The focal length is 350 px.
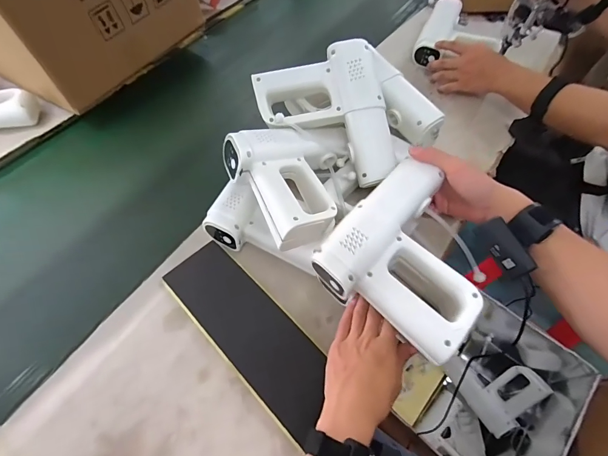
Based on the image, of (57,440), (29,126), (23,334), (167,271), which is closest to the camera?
(57,440)

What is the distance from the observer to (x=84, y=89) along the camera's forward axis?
65.1cm

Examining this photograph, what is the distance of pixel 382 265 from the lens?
400mm

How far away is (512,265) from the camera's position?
1.269 feet

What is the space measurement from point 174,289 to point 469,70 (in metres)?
0.671

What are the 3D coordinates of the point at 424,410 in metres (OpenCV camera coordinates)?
(0.327, 0.497, 0.950)

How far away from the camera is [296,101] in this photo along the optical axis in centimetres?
56.7

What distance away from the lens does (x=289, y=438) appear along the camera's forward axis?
40.3 centimetres

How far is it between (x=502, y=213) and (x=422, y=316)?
161 mm

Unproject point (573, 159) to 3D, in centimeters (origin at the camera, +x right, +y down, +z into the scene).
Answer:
(61.2, -15.7, 79.5)

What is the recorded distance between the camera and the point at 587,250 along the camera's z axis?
0.372 m

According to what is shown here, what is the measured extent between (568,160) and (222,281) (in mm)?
798

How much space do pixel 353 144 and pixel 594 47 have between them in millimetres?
1335

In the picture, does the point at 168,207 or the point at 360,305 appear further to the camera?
the point at 168,207

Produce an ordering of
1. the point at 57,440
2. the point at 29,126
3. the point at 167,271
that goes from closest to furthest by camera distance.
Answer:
the point at 57,440
the point at 167,271
the point at 29,126

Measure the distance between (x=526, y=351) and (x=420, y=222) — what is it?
64.3 centimetres

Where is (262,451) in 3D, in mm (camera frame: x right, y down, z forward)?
(-47, 255, 400)

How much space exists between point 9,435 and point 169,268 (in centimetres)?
25.2

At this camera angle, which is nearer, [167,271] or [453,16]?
[167,271]

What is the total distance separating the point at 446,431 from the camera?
0.988 m

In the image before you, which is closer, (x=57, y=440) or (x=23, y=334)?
(x=57, y=440)

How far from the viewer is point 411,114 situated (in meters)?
0.554

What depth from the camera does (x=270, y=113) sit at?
1.691 ft
